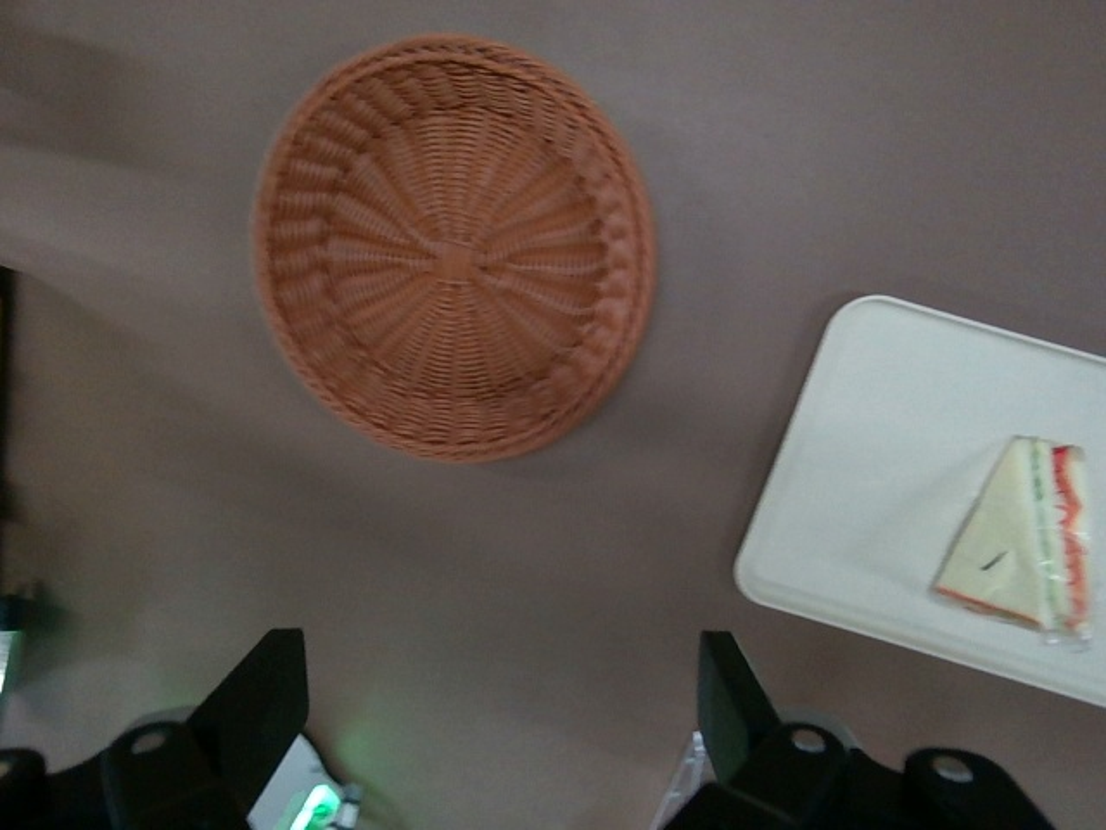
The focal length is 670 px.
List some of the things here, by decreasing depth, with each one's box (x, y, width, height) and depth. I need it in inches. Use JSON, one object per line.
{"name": "wrapped sandwich", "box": [935, 436, 157, 204], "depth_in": 20.3}
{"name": "white tray", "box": [734, 296, 372, 410], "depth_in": 20.1}
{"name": "brown wicker basket", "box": [254, 36, 401, 426], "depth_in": 19.8}

